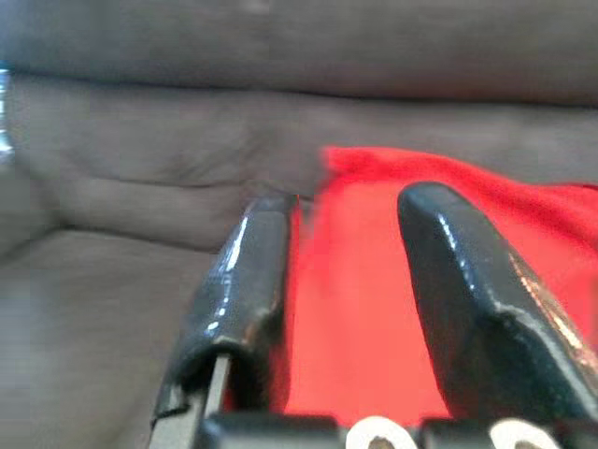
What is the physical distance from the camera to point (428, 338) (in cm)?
7.6

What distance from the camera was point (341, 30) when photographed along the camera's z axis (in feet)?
1.872

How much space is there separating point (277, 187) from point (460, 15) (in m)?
0.379

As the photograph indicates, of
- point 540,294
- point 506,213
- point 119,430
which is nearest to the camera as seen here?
point 540,294

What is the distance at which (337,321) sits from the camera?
38.9 cm

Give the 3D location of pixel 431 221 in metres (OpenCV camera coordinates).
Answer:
(0.026, 0.001, 0.076)

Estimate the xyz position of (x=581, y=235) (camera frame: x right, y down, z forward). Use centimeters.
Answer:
(36.5, 2.3, 48.6)

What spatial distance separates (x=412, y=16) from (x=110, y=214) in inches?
27.18

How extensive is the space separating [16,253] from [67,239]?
97 millimetres

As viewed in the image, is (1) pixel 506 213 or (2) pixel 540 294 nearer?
(2) pixel 540 294

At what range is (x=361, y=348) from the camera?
35.7 cm

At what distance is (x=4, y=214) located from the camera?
0.796m

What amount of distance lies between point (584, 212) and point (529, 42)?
237 mm

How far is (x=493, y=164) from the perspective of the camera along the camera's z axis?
560mm

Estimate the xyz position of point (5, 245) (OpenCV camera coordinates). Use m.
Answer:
(-0.615, 0.058, 0.783)

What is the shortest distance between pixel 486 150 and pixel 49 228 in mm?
901

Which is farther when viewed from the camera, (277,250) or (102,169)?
(102,169)

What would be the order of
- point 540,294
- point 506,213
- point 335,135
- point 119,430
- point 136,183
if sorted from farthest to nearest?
point 136,183
point 335,135
point 506,213
point 119,430
point 540,294

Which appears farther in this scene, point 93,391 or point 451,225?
point 93,391

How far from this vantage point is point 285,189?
0.675 m

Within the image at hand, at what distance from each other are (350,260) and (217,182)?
0.373m

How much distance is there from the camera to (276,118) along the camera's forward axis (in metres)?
0.672

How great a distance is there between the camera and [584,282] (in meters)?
0.458
